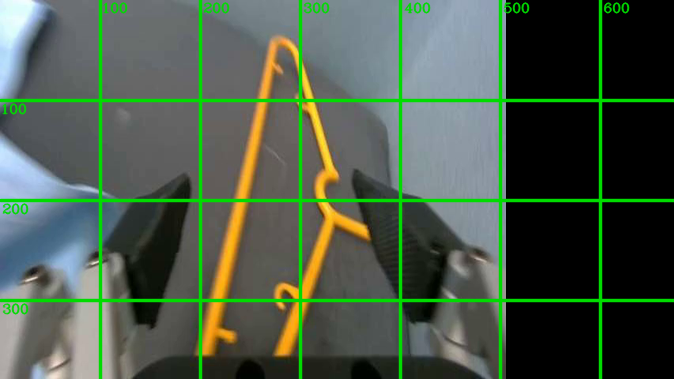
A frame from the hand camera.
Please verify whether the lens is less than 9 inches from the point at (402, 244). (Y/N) Y
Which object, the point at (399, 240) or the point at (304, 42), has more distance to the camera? The point at (304, 42)
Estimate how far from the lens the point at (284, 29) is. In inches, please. Approx. 17.4 inches
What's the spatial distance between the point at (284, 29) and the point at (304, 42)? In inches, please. Approx. 1.5 inches
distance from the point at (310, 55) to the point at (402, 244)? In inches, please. Approx. 16.2 inches
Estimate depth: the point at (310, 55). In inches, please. Approx. 18.0 inches
